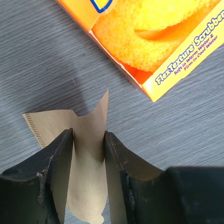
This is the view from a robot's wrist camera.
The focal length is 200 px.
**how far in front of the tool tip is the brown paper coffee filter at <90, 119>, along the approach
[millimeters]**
Looks like 8mm.

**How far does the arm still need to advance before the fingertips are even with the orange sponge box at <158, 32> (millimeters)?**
42mm.

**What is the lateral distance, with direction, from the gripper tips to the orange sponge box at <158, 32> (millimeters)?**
My estimate is 47mm to the right.

